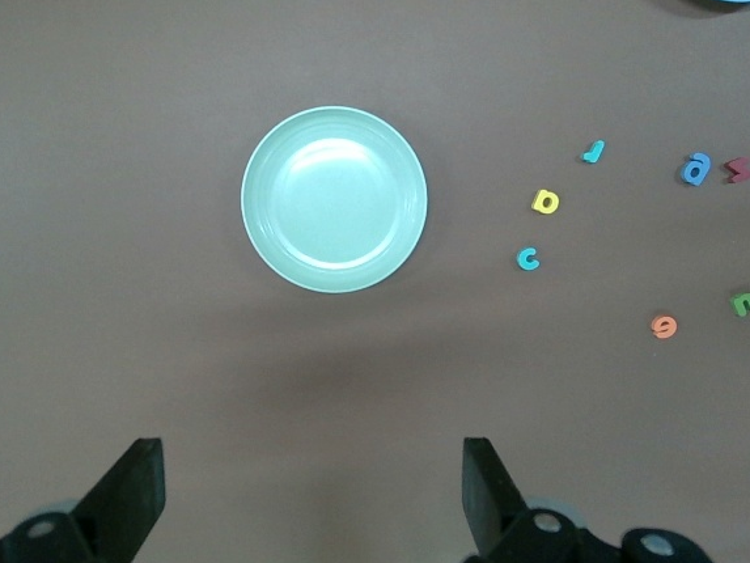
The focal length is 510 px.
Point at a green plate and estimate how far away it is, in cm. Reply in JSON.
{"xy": [333, 199], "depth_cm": 55.7}
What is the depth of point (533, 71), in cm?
54.3
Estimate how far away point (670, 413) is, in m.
0.60
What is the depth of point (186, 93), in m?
0.55
